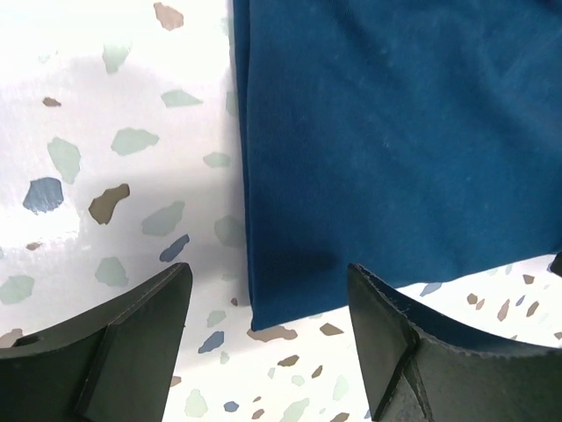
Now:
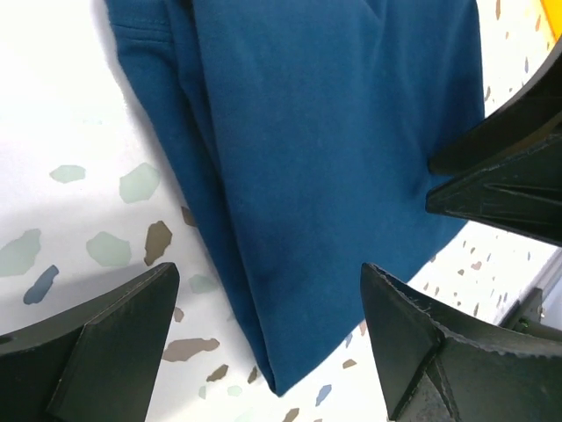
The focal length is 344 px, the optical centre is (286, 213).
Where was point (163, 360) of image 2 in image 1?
[248, 335]
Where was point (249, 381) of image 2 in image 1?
[313, 376]
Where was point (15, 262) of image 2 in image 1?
[161, 225]
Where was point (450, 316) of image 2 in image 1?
on the gripper
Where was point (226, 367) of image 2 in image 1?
[297, 357]
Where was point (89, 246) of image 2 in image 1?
[216, 226]
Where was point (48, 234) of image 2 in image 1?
[189, 208]
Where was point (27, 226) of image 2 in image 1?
[176, 198]
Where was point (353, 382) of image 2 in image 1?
hidden
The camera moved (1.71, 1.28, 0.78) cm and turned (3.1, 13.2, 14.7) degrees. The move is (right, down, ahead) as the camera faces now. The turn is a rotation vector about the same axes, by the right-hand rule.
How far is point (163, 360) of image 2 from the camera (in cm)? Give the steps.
Match in image 1: (248, 335)
Lens distortion: small
Without the rotation = (248, 335) rotated by (-3.1, -13.2, -14.7) degrees = (201, 379)
Parallax in x = 201 − 163 = 38 px
Pixels from centre = 201 − 286 = -85 px
Depth = (focal length × move right − pixels from centre × move ahead) / parallax = (344 × 1.71 − (-85) × 0.78) / 38 = (588.24 − (-66.3)) / 38 = 654.54 / 38 = 17.2 cm
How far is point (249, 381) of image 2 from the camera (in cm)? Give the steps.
Match in image 1: (313, 376)
Lens distortion: small
Without the rotation = (313, 376) rotated by (-3.1, -13.2, -14.7) degrees = (278, 396)
Parallax in x = 278 − 249 = 29 px
Pixels from centre = 278 − 286 = -8 px
Depth = (focal length × move right − pixels from centre × move ahead) / parallax = (344 × 1.71 − (-8) × 0.78) / 29 = (588.24 − (-6.24)) / 29 = 594.48 / 29 = 20.5 cm
